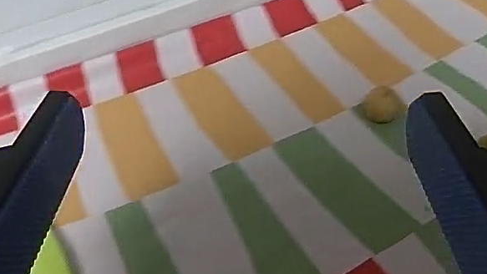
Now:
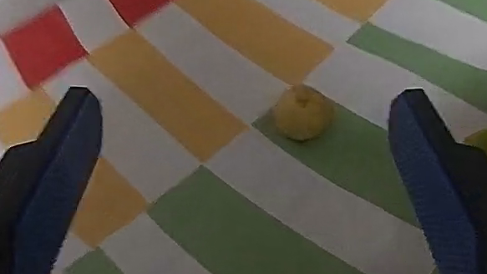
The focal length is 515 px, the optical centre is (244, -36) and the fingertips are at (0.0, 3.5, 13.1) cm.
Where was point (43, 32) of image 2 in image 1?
[218, 30]
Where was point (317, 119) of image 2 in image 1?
[391, 108]
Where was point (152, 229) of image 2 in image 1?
[274, 156]
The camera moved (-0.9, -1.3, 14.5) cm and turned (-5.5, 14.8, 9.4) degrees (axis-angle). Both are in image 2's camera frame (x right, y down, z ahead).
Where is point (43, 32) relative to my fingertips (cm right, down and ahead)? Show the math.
In image 1: (218, 30)
Lens distortion: too large to triangulate
Depth ~ 30.0 cm
Right of the camera ~ -12.5 cm
Down from the camera ~ 4.3 cm
From the fingertips = (right, down, depth) - fingertips = (-12.5, 4.3, 30.0) - (0.0, 3.5, 13.1) = (-12.5, 0.8, 16.9) cm
Would closing now pinch that exact spot? no
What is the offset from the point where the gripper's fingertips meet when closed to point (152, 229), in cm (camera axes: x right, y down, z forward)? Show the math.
In image 1: (274, 156)
Lens distortion: too large to triangulate
Depth ~ 20.3 cm
Right of the camera ~ -4.1 cm
Down from the camera ~ 11.7 cm
From the fingertips = (right, down, depth) - fingertips = (-4.1, 11.7, 20.3) - (0.0, 3.5, 13.1) = (-4.1, 8.2, 7.2) cm
Would closing now pinch that exact spot? no
